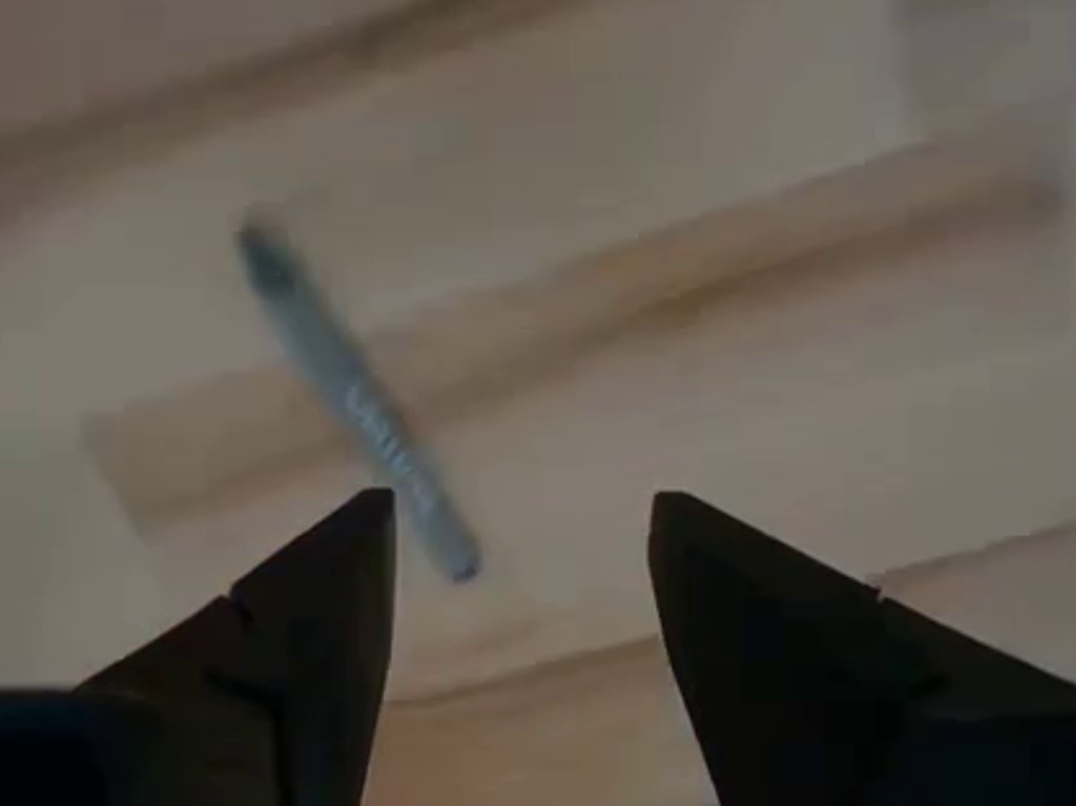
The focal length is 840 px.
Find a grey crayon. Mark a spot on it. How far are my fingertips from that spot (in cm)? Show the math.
Where the fingertips would meet: at (535, 534), depth ≈ 11.0 cm
Grey crayon: at (359, 403), depth ≈ 17.2 cm
Forward = object depth − fingertip depth = 17.2 − 11.0 = 6.2 cm
Right of the fingertips ≈ -3.1 cm
Down from the fingertips ≈ -1.6 cm
Straight-line distance = √(forward² + right² + down²) = √(6.2² + (-3.1)² + (-1.6)²) = 7.1 cm
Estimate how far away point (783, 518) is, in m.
0.184
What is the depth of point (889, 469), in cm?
17.9
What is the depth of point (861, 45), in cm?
14.5
